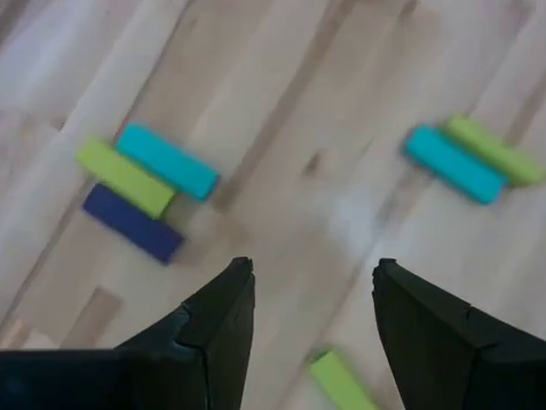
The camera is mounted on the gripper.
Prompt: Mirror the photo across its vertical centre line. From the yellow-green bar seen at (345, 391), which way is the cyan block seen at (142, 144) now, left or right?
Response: Right.

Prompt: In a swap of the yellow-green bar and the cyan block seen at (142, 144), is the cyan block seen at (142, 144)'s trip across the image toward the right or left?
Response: Right.

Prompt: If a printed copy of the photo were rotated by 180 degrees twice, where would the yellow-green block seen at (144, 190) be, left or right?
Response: Left.

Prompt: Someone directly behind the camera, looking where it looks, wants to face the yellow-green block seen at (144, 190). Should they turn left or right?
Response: Left.

